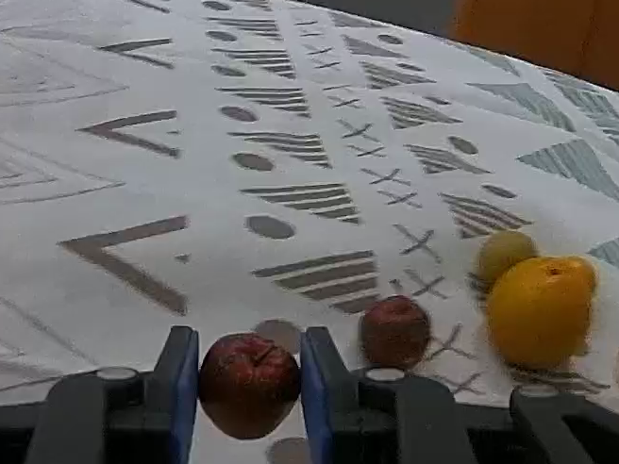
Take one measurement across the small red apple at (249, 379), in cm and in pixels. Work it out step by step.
Physical span: about 2.1 cm
Endpoints: (223, 432), (270, 339)
Span in the image = sqrt((270 - 223)^2 + (432 - 339)^2) = 104 px
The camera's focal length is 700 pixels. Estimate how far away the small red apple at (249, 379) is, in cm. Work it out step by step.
Distance from the camera = focal length * physical span / span in the image = 700 * 2.1 / 104 = 14.1 cm
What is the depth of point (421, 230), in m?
0.287
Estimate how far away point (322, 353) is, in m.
0.125
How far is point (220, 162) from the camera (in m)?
0.298
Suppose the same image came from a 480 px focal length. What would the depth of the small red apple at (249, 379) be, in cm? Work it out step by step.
Distance from the camera = focal length * physical span / span in the image = 480 * 2.1 / 104 = 9.7 cm
